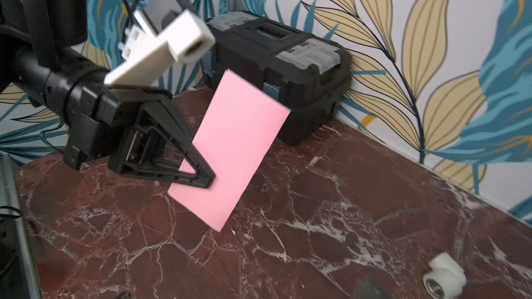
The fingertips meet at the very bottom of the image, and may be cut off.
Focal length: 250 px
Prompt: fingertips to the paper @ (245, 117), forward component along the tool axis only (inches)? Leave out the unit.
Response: 5.1

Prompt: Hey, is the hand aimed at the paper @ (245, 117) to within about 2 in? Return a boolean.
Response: true

